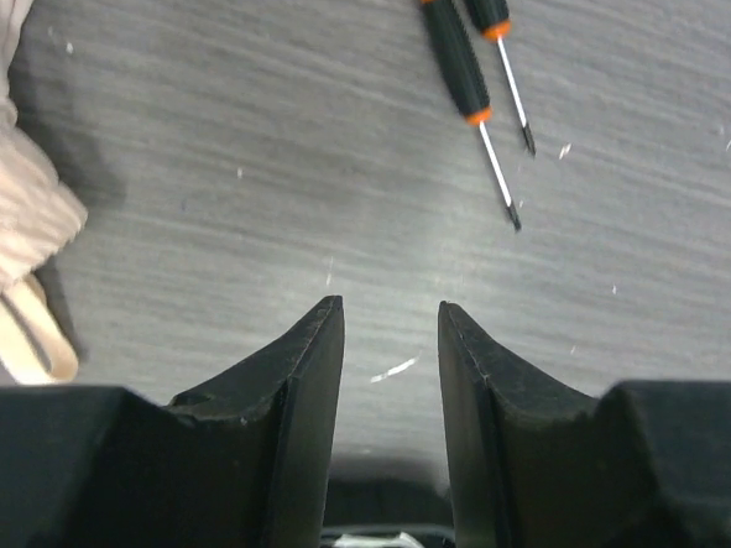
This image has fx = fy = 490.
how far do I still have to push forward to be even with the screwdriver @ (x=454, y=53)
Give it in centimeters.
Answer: 8.2
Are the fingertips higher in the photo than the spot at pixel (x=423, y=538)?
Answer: yes
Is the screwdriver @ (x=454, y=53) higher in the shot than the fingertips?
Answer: yes
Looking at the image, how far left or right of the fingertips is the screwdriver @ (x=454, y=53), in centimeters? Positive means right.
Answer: 2.2
